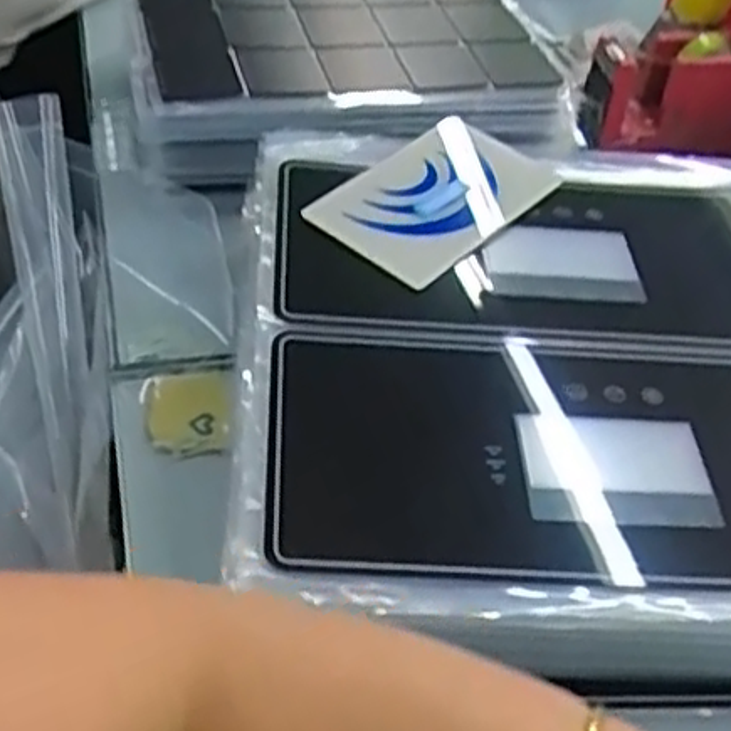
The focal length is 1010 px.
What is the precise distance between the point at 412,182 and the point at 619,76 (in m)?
0.207

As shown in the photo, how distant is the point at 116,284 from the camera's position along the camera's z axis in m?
0.587

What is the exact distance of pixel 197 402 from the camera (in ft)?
1.700

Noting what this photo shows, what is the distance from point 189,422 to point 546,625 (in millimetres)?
217

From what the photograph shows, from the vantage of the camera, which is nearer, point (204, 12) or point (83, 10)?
point (204, 12)

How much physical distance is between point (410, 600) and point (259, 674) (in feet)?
0.412

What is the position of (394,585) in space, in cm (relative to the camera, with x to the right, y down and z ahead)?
(1.1, 8.2, 37.8)

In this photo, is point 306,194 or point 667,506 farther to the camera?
point 306,194

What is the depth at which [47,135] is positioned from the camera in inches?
21.93

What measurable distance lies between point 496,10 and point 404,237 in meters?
0.300

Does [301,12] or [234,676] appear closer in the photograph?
[234,676]

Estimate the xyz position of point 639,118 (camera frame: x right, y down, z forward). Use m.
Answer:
(0.189, -0.171, 0.713)

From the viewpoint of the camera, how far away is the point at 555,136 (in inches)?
25.92

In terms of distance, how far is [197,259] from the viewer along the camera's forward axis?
25.70 inches

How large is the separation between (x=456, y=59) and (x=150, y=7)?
0.210 meters

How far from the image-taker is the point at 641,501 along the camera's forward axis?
0.420 metres

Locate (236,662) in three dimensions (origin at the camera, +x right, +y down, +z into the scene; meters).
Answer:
(-0.033, 0.077, 0.259)

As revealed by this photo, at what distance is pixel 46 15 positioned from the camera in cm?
79.8

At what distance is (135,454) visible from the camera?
19.71 inches

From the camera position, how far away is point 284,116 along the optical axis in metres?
0.600

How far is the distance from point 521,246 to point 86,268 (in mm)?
254

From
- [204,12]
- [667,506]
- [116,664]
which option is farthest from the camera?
[204,12]

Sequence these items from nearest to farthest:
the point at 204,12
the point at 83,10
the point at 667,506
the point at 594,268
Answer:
the point at 667,506, the point at 594,268, the point at 204,12, the point at 83,10
